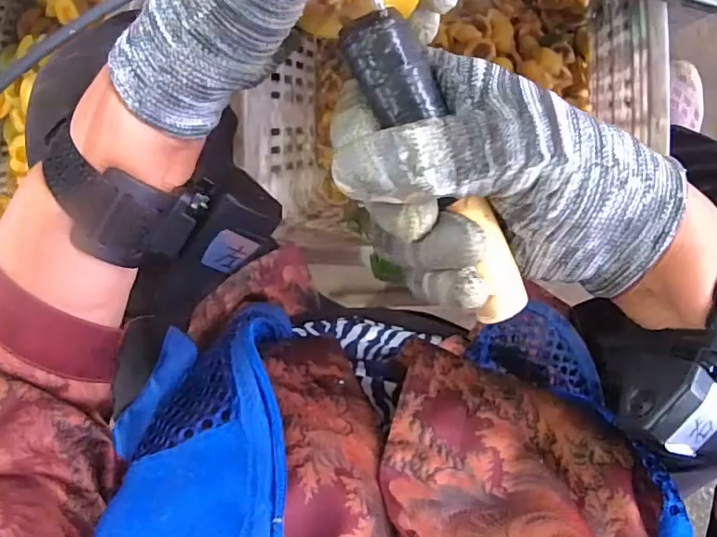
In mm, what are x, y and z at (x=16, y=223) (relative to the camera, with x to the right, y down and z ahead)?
(-135, -15, 195)

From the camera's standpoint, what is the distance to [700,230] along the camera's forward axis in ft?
0.60

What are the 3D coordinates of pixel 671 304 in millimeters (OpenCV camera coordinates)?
(123, 17, 201)

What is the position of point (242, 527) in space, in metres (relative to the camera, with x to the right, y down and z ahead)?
(-0.034, 0.078, 0.155)

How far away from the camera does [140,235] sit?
0.680ft

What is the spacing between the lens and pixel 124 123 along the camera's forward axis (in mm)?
180

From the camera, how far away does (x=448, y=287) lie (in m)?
0.18

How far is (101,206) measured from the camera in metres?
0.19

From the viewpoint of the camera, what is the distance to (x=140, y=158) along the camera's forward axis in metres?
0.19

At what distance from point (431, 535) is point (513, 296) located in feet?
0.31

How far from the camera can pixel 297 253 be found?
39.6cm

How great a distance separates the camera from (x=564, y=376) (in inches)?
12.53

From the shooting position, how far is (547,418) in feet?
0.76
